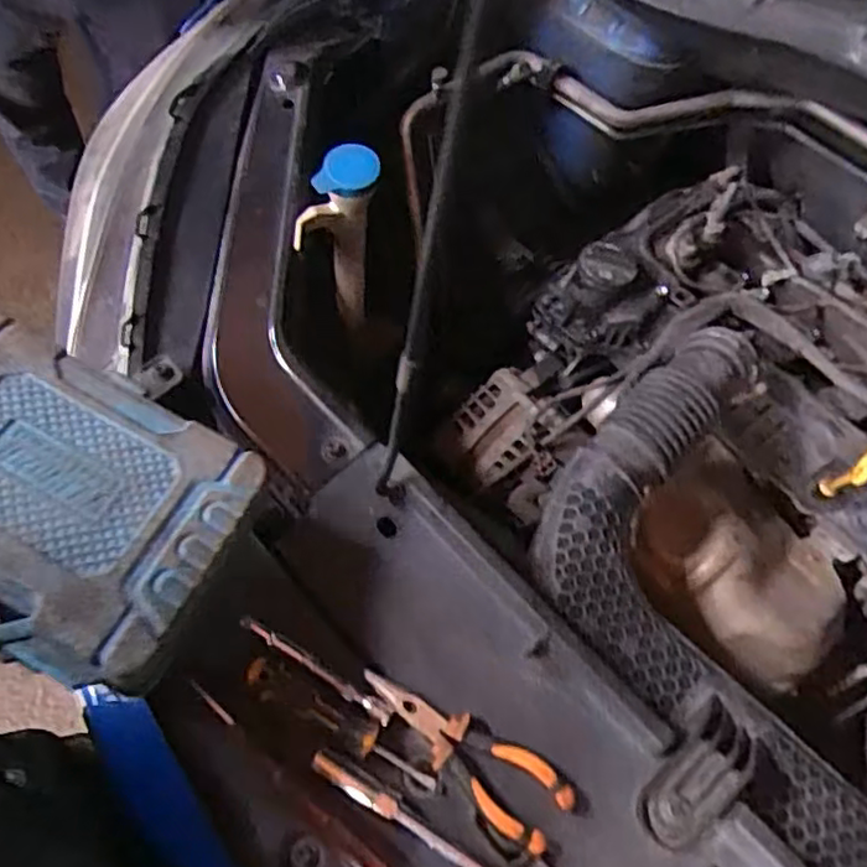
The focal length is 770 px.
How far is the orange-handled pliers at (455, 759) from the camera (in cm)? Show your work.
Edges: (369, 669), (526, 866)
True size across the line of sight ≈ 17.4 cm
Size in pixels = √((526 − 369)² + (866 − 669)²) = 252 px
Distance from the camera = focal length × true size ÷ size in pixels = 770 × 17.4 ÷ 252 = 53.2 cm
